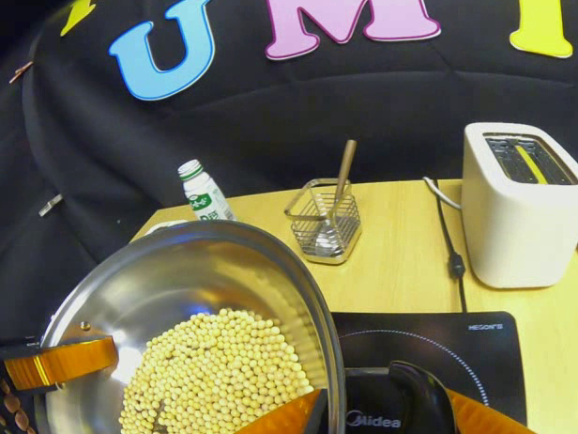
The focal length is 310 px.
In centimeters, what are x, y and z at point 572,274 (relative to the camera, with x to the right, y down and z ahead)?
(36.8, 7.4, 25.9)

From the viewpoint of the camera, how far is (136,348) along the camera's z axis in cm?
23.7

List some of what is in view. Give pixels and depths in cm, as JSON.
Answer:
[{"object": "induction cooktop", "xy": [469, 356], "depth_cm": 20.6}, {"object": "pot", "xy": [188, 272], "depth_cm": 24.4}]

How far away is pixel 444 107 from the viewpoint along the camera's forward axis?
573 mm

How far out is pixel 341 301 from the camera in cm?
39.1

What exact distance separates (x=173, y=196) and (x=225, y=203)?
47.6cm

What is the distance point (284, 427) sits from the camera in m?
0.085

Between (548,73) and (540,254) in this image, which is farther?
(548,73)

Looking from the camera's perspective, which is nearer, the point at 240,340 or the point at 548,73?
the point at 240,340

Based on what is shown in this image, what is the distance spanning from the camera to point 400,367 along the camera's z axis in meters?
0.114

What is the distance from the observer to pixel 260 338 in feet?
0.674

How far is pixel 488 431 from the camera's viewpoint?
5.9 cm

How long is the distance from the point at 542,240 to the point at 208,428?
0.360 metres

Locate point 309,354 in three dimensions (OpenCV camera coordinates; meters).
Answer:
(0.008, 0.094, 0.167)

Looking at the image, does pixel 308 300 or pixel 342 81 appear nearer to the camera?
pixel 308 300

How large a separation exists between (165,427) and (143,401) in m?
0.037

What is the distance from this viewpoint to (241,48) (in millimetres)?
596

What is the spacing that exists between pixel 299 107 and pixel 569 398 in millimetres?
765
